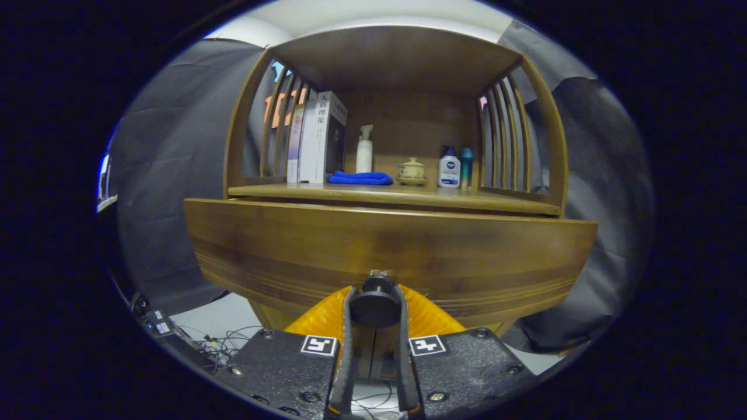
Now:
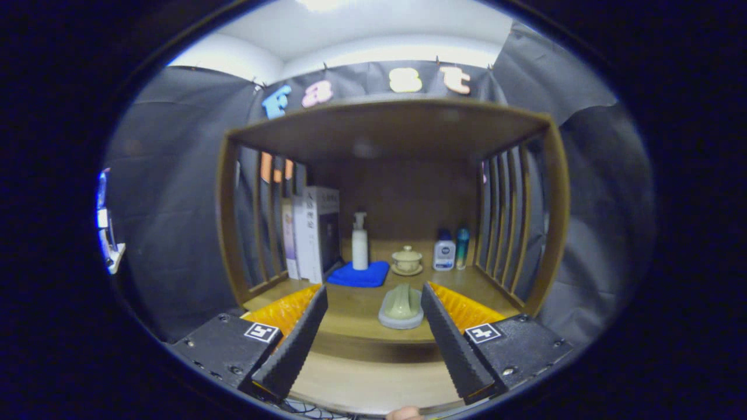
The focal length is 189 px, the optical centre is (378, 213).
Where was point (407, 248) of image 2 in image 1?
[413, 159]
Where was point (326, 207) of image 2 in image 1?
[336, 114]
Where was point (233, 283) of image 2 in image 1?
[227, 158]
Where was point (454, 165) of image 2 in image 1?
[455, 98]
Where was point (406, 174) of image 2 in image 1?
[412, 100]
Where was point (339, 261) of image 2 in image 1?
[341, 171]
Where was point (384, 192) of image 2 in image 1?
[391, 113]
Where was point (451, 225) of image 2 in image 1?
[454, 146]
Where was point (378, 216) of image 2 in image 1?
[383, 135]
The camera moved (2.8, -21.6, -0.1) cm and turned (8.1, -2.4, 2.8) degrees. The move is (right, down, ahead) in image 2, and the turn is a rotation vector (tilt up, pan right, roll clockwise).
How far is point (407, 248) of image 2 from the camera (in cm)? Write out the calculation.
Match in image 1: (413, 159)
Lens distortion: too large to triangulate
Depth: about 51.2 cm
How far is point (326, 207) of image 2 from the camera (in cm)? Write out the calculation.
Match in image 1: (336, 114)
Lens distortion: too large to triangulate
Depth: about 47.0 cm
